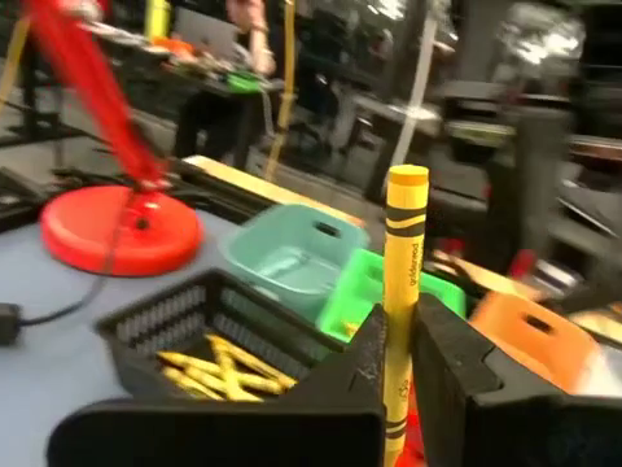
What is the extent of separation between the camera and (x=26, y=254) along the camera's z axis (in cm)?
39.0

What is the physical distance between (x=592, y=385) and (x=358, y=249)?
0.817ft

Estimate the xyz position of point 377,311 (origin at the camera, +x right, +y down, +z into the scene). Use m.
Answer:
(0.015, 0.017, 0.089)

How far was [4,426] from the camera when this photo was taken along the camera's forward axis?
252 mm

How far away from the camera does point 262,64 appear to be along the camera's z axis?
7.131 feet

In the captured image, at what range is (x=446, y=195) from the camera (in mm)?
446

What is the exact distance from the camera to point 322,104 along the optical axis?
3.316 m

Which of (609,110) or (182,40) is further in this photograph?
(182,40)

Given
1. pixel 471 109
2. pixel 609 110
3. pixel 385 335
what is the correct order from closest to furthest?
pixel 385 335 → pixel 609 110 → pixel 471 109

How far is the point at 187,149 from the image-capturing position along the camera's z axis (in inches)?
95.25

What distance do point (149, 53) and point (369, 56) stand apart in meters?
1.821

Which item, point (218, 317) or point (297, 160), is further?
point (297, 160)

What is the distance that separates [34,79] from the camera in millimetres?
2323

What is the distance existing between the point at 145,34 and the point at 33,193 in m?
1.939

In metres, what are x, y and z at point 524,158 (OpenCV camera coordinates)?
(0.108, -0.038, 0.204)

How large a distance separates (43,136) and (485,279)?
2.792 metres

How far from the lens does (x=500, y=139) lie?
22.9 centimetres

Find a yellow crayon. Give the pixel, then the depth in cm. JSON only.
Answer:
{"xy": [404, 271], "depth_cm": 9.3}
